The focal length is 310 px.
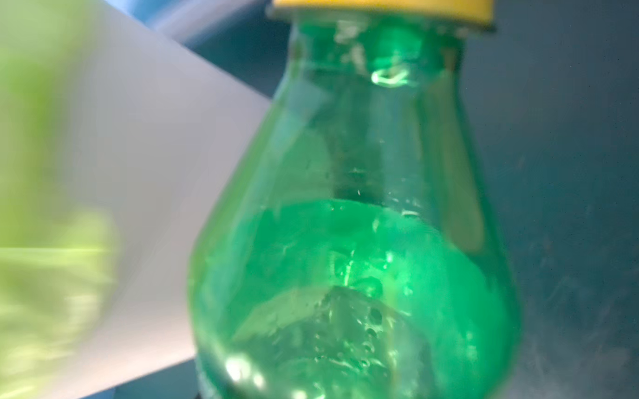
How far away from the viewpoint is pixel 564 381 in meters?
0.21

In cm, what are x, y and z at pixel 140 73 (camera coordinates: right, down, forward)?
(-9.6, -6.4, 16.5)

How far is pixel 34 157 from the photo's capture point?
0.12 meters

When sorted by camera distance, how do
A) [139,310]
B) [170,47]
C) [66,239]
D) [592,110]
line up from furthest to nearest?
[592,110]
[170,47]
[139,310]
[66,239]

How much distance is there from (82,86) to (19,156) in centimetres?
4.5

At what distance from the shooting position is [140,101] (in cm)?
16.2

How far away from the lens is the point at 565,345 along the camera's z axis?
210mm

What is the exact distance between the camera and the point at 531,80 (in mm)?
234

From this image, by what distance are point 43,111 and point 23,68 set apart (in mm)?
15

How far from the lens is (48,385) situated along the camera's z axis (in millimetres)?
132

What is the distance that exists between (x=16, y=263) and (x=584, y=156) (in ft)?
1.00

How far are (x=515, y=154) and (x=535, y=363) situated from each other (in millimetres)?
139

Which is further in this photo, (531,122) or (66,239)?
(531,122)

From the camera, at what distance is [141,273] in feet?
0.51

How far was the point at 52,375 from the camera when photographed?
0.13 metres

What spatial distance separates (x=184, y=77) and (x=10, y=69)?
90 millimetres

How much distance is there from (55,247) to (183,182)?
70mm

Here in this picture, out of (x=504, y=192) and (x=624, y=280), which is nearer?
(x=624, y=280)

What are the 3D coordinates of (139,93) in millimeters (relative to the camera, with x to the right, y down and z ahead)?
(-95, -52, 162)

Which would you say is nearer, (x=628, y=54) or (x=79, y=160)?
(x=79, y=160)

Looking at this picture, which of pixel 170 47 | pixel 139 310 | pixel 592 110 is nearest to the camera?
pixel 139 310

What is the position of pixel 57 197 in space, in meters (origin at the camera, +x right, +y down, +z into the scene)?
(-0.105, -0.001, 0.126)

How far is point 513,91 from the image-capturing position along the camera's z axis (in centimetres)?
24.2
